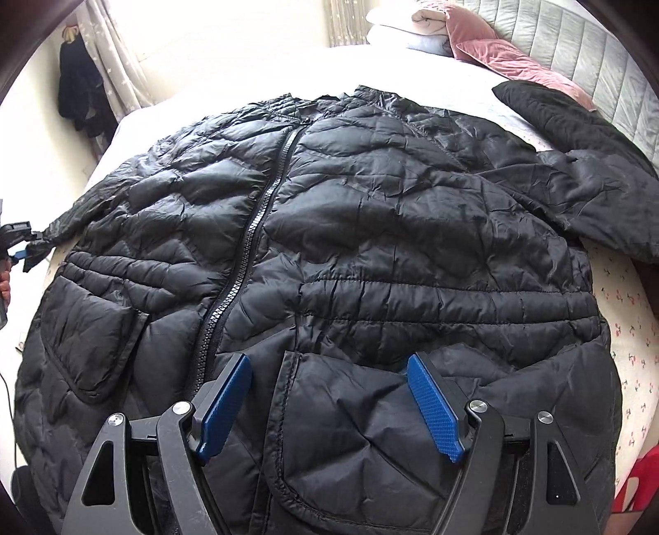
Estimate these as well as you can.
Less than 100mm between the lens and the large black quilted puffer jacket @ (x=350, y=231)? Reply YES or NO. NO
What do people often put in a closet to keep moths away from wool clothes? Cedar blocks or mothballs
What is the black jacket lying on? The black jacket is lying on a bed.
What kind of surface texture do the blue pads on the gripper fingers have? Small raised bumps
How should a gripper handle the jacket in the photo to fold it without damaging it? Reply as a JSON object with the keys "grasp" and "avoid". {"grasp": "pinch a sleeve or the hem gently and fold it inward slowly", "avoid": "yanking the fabric or snagging the zipper"}
